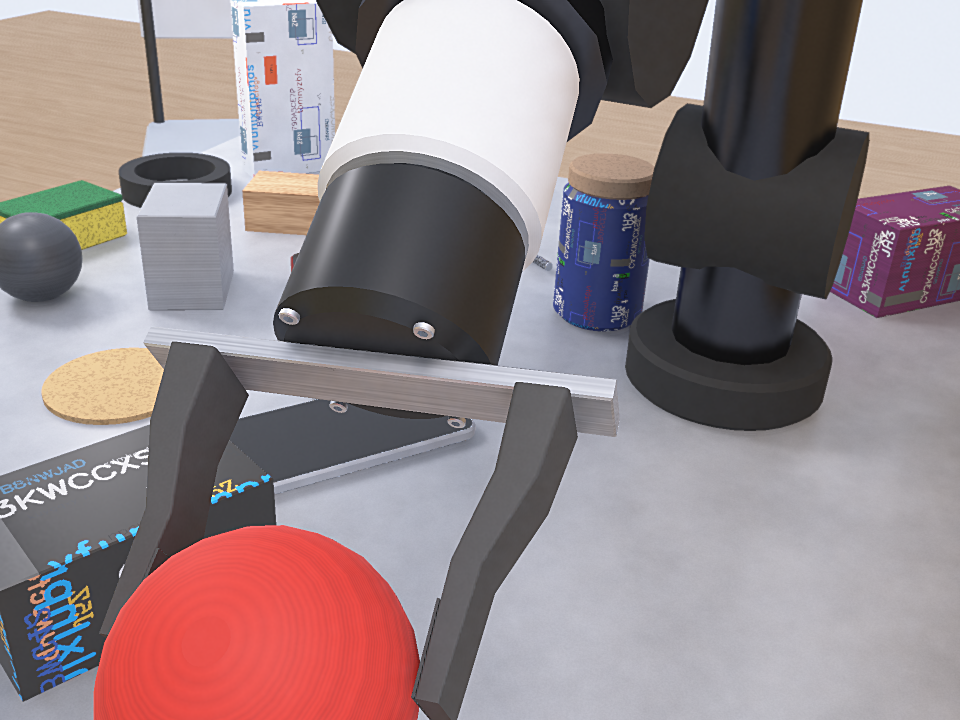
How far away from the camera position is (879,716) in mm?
437

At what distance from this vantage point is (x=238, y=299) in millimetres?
773

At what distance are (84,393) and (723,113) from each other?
0.431 m

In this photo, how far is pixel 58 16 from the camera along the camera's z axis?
238.13 inches

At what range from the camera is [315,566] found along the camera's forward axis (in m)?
0.194

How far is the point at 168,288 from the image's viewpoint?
74.1 centimetres

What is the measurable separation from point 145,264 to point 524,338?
0.934ft

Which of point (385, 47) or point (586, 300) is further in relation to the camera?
point (586, 300)

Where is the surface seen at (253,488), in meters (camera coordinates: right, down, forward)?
(-0.105, 0.060, 0.461)

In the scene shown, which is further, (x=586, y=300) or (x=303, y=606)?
(x=586, y=300)

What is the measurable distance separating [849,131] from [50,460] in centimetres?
48.0

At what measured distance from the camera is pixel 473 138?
0.826 ft

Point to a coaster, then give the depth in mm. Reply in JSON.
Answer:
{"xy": [104, 387], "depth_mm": 642}

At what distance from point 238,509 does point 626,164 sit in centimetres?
40.4

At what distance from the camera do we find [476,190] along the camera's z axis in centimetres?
25.0

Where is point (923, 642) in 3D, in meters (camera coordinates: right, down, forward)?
(0.214, 0.136, 0.479)

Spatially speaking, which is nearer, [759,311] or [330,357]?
[330,357]

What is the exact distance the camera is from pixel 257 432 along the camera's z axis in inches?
23.49

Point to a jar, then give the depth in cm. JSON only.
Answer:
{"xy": [603, 242], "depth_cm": 71.2}
